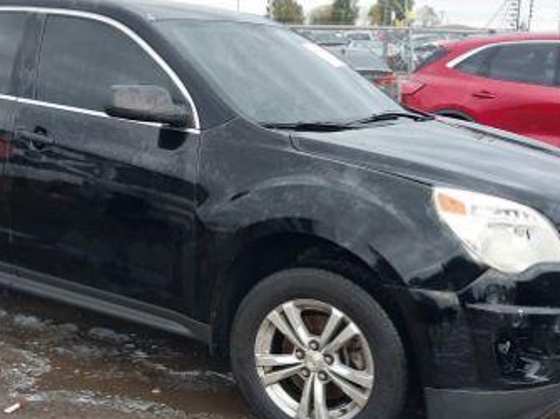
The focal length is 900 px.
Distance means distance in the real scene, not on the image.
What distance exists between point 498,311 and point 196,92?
5.25 feet

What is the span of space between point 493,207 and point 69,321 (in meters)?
2.75

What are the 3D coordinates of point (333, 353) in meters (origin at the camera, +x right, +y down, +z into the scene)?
(0.21, 0.57, 3.52)

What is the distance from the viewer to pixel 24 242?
4.39 m

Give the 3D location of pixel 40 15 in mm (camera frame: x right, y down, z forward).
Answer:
(-1199, -972, 4471)

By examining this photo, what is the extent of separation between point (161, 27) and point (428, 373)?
6.53ft

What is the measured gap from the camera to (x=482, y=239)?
3.33 meters

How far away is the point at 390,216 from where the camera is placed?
3.41 meters

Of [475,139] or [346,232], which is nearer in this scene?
[346,232]

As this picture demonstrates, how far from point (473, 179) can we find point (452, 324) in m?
0.58

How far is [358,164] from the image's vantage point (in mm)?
3565

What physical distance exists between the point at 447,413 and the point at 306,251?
838 millimetres

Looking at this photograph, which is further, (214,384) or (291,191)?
(214,384)

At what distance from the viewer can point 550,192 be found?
3547 mm

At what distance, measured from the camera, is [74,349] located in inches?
185

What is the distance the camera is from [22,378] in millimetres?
4307

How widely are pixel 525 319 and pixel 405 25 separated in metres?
12.8

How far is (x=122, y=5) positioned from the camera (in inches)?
168

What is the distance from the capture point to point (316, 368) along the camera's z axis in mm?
3560

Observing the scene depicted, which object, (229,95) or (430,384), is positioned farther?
(229,95)

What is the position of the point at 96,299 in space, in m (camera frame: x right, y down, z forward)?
(-0.87, 0.43, 4.20)
